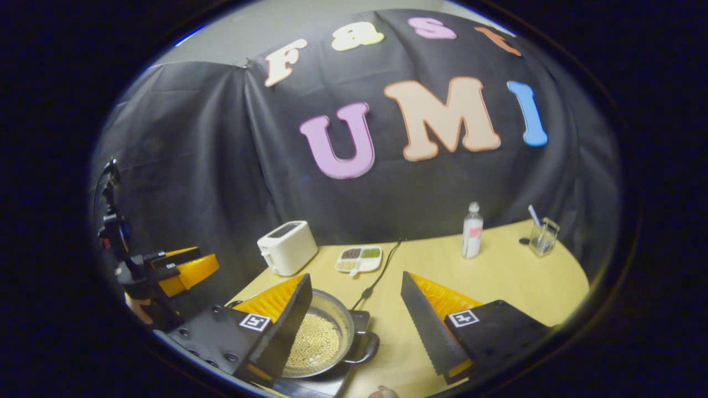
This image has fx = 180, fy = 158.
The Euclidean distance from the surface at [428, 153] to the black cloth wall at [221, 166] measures thirty-three inches.
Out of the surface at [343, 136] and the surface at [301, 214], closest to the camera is the surface at [343, 136].
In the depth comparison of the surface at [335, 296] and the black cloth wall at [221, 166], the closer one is the surface at [335, 296].
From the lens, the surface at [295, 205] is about thirty-one inches away.
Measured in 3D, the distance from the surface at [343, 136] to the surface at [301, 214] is seventeen inches.
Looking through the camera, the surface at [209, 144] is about twenty-one inches away.
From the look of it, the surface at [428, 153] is twenty-two inches from the camera.
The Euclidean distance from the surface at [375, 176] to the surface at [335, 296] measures nineteen inches.
